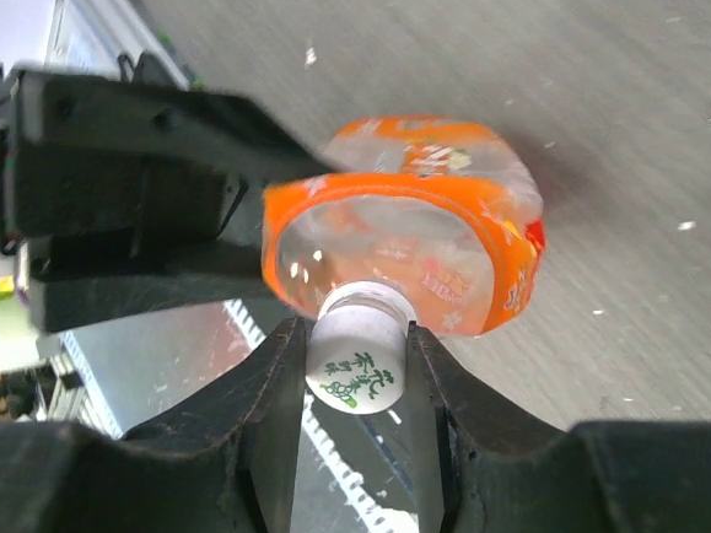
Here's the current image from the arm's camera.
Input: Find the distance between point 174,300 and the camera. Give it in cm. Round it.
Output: 22 centimetres
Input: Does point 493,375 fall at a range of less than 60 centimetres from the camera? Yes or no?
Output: yes
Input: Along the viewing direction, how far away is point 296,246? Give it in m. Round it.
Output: 0.19 metres
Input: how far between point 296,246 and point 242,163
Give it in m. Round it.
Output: 0.04 metres
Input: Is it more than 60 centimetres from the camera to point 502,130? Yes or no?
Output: no
